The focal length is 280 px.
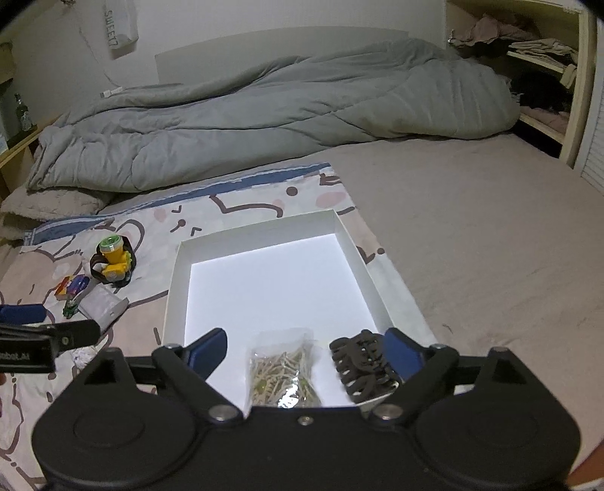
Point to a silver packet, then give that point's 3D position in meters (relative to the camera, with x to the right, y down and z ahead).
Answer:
(102, 306), at (-0.362, 0.078, 0.393)

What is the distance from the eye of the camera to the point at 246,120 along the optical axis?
2.370 ft

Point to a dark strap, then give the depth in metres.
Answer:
(130,247), 0.505 metres

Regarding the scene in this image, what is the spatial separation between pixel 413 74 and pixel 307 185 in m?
0.70

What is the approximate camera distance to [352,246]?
0.40m

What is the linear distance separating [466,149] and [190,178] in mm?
852

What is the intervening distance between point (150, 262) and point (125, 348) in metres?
0.20

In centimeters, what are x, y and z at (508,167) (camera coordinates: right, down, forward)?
(60.8, -28.9, 66.1)

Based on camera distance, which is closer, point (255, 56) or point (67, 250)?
point (67, 250)

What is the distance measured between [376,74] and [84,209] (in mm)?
1100

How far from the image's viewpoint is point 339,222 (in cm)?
44.6

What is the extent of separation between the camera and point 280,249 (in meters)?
0.48

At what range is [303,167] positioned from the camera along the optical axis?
686 millimetres

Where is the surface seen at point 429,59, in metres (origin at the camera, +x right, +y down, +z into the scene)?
(0.519, -0.866, 0.887)

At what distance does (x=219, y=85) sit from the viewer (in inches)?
33.78

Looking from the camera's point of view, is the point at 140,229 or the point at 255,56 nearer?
the point at 140,229

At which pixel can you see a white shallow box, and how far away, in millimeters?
(176, 272), 405 millimeters

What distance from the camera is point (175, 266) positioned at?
0.41 metres

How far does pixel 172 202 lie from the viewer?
588mm

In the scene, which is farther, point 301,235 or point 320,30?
point 320,30
